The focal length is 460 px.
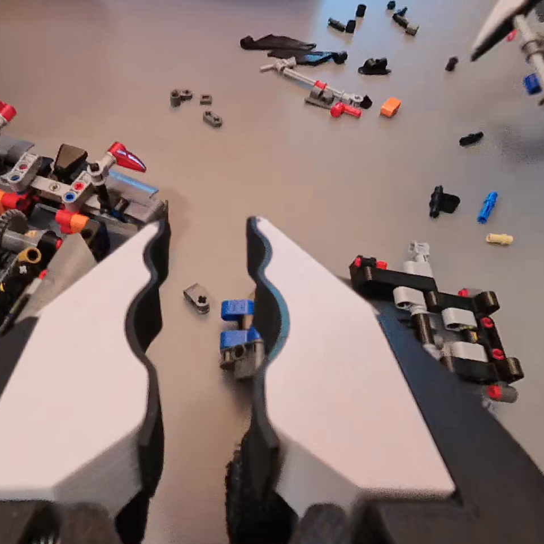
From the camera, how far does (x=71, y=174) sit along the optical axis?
0.762ft

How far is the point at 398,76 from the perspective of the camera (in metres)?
0.359

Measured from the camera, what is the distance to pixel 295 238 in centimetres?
26.1

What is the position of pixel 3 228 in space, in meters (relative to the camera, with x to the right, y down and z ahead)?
(-0.132, -0.021, 0.205)

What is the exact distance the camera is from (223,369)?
0.206m

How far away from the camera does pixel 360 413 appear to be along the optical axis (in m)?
0.076

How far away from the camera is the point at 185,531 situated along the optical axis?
17.3cm

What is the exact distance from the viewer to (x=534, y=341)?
0.245 metres

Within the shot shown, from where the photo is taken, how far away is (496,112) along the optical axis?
0.348 metres

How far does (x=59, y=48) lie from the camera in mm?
332
